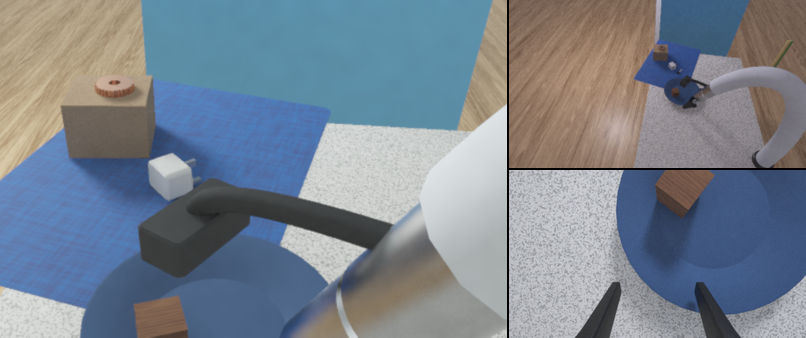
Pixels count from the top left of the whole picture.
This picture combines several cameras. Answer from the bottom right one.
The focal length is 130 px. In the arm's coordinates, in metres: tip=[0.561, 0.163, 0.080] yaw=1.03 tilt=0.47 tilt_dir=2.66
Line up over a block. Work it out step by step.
Block: pixel (681, 188)
Spot straight below the gripper: (658, 284)
Gap right in the image ≈ 0.021 m
Gap up in the image ≈ 0.088 m
Image right, in the arm's axes = (cos(yaw), sin(yaw)) = (cos(1.03), sin(1.03)) = (0.515, 0.857)
Image up, in the arm's axes = (-sin(yaw), cos(yaw)) = (-0.857, 0.515)
Move = gap right · image right + gap up · image up = 0.021 · (0.515, 0.857) + 0.088 · (-0.857, 0.515) = (-0.065, 0.063) m
New position = tip + move = (0.561, 0.163) + (-0.065, 0.063) = (0.496, 0.226) m
Distance to move = √((-0.065)² + 0.063²) = 0.091 m
Lined up already (within 0.02 m)? 0.091 ≥ 0.02, so no
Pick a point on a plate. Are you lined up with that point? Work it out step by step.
Plate: pixel (718, 237)
Spot straight below the gripper: (658, 284)
Gap right in the image ≈ 0.068 m
Gap up in the image ≈ 0.050 m
Image right, in the arm's axes = (cos(yaw), sin(yaw)) = (cos(1.03), sin(1.03)) = (0.515, 0.857)
Image up, in the arm's axes = (-sin(yaw), cos(yaw)) = (-0.857, 0.515)
Move = gap right · image right + gap up · image up = 0.068 · (0.515, 0.857) + 0.050 · (-0.857, 0.515) = (-0.008, 0.084) m
New position = tip + move = (0.561, 0.163) + (-0.008, 0.084) = (0.553, 0.247) m
Distance to move = √((-0.008)² + 0.084²) = 0.084 m
Lined up (within 0.02 m)? 0.084 ≥ 0.02, so no
